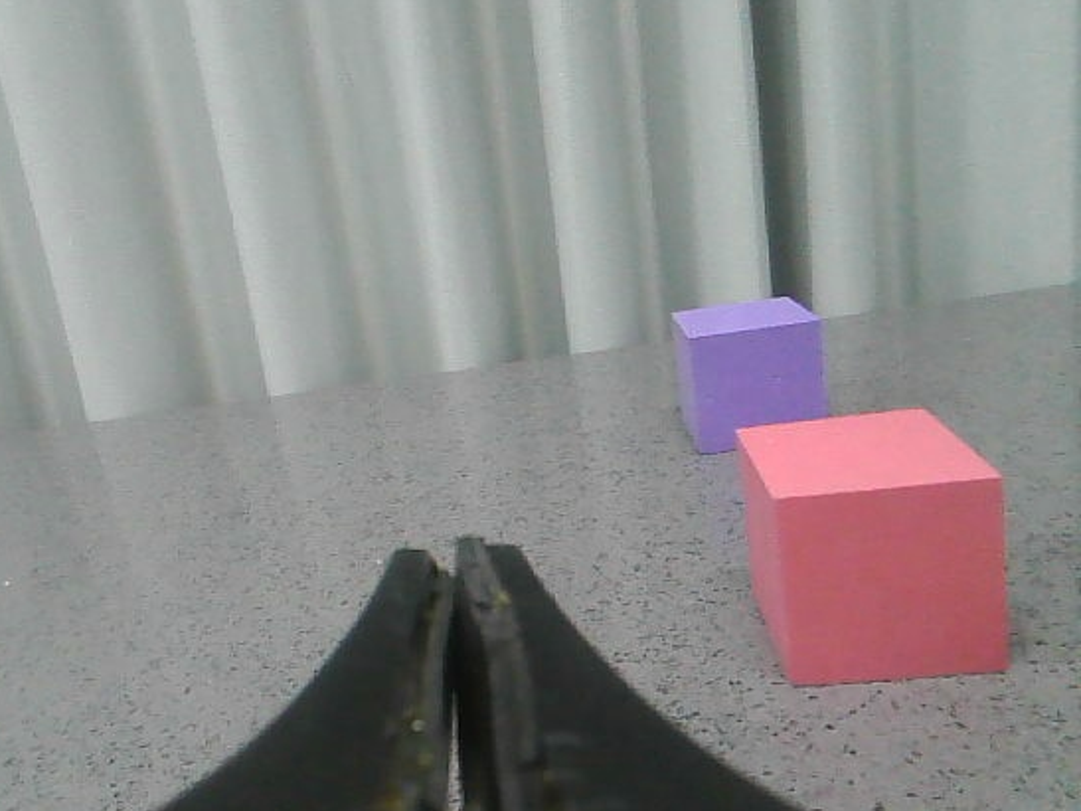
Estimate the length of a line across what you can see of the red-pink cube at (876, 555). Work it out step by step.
Actual span: about 8.2 cm
Edge pixels: (865, 414), (886, 679)
Span in pixels = sqrt((886 - 865)^2 + (679 - 414)^2) = 266 px
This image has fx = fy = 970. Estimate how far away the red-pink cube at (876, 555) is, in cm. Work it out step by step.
Distance = focal length * actual span / span in pixels = 970 * 8.2 / 266 = 29.9 cm
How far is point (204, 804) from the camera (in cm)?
6.6
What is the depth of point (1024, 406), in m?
0.471
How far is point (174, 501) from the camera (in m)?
0.542
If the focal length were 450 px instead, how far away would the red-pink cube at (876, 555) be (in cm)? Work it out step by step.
Distance = focal length * actual span / span in pixels = 450 * 8.2 / 266 = 13.9 cm
